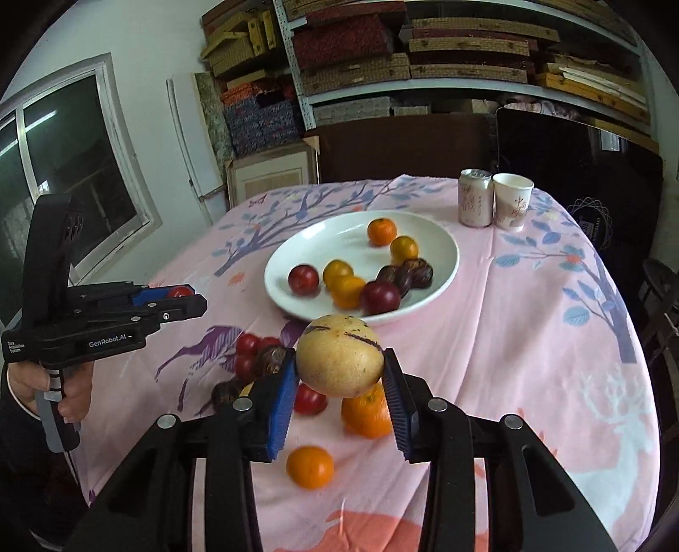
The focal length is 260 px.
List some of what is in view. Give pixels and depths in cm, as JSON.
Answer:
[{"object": "round table", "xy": [551, 339], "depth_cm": 19.8}, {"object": "plate", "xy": [441, 254], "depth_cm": 32.5}]

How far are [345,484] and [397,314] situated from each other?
15.6 cm

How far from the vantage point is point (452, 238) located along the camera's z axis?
0.320 meters

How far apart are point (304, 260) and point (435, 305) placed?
0.208m

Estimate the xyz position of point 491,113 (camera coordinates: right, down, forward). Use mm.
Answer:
(691, -813, 852)

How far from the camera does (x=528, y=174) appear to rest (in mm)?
795

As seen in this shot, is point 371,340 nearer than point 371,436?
Yes

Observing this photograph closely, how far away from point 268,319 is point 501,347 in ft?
0.884

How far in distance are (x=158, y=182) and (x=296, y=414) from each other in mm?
1477

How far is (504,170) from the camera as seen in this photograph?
848 mm

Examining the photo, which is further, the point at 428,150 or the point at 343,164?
the point at 343,164

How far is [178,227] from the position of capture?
127.2cm

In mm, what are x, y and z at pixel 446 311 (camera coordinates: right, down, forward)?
(117, 24, 274)

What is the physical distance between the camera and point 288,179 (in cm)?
129.4

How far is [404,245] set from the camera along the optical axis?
0.324 meters

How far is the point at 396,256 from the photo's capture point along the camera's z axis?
13.11 inches

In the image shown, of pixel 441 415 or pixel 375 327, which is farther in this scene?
pixel 375 327

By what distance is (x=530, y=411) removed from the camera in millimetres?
161
